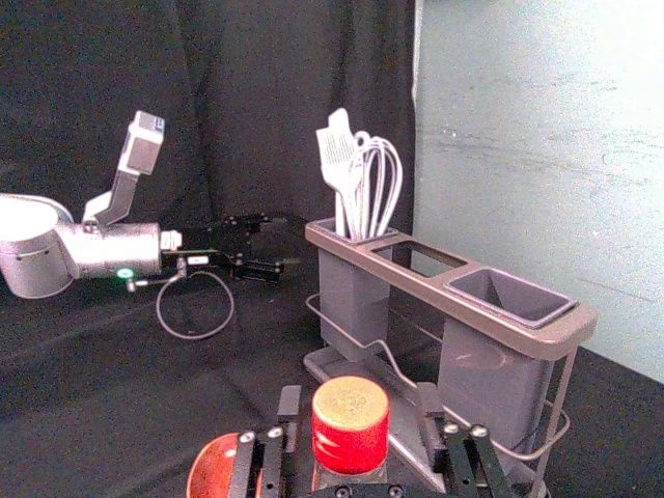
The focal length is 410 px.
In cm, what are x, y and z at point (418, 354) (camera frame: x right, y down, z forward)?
(10.0, 11.9, 46.7)

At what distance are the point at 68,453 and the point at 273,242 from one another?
0.49 meters

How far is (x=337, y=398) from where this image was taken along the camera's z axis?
0.15m

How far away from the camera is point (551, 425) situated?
0.797 feet

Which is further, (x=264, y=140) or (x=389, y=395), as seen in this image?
(x=264, y=140)

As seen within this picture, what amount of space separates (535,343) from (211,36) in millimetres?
817

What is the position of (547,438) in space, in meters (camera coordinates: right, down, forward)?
(0.131, 0.114, 0.245)

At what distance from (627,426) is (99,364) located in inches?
20.88

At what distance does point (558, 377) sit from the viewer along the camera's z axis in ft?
1.40

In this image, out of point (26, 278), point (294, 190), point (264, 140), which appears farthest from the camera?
point (294, 190)

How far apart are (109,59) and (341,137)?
1.966 feet

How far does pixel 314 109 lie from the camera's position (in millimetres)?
922

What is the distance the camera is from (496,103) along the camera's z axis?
2.612 feet

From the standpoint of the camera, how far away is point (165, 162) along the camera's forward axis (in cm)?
81.4

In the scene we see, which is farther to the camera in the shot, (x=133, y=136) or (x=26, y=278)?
(x=26, y=278)

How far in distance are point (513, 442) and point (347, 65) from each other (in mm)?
852

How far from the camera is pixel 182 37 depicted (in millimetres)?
756

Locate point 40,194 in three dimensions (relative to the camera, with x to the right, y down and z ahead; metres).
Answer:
(-0.538, -0.103, 0.750)

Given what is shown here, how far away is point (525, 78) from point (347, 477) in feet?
2.60

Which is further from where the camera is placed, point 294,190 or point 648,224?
point 294,190

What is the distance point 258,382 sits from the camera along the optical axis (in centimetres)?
41.8

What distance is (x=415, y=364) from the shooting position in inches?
17.55

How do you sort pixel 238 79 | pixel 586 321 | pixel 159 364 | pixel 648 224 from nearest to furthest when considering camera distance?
1. pixel 586 321
2. pixel 159 364
3. pixel 648 224
4. pixel 238 79
